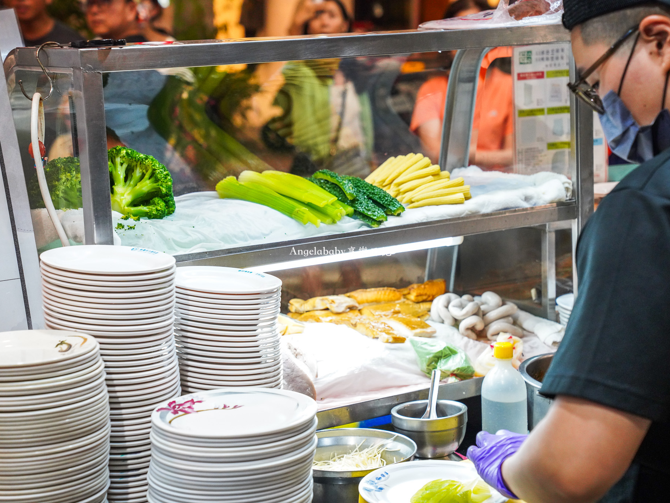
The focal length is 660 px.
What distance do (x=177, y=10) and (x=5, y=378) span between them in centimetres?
356

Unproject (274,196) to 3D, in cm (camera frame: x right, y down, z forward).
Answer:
(-24, -22, 259)

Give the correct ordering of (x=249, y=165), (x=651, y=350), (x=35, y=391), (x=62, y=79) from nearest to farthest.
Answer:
1. (x=651, y=350)
2. (x=35, y=391)
3. (x=62, y=79)
4. (x=249, y=165)

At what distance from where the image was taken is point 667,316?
40.5 inches

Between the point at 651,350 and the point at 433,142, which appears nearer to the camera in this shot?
the point at 651,350

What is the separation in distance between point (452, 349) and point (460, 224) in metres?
0.52

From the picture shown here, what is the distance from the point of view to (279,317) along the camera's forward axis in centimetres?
281

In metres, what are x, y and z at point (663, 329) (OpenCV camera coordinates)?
(0.52, 0.12, 1.03)

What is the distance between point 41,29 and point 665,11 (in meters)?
3.88

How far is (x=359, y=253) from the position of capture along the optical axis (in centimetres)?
245

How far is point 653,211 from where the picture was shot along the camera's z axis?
1.03 metres

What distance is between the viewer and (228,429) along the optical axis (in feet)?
5.05

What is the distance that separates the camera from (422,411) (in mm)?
2499

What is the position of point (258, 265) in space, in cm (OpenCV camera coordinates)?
(-26, 5, 224)

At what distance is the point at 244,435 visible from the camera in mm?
1486

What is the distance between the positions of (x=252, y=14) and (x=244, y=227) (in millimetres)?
2853

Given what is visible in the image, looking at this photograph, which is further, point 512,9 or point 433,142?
point 433,142

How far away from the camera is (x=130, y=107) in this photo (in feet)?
9.41

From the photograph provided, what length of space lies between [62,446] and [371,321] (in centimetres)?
166

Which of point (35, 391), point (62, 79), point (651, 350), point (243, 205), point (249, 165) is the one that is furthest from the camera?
point (249, 165)

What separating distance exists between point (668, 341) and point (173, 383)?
1.21 metres

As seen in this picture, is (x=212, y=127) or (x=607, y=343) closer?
(x=607, y=343)

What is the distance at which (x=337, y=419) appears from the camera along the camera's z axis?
2.39 m
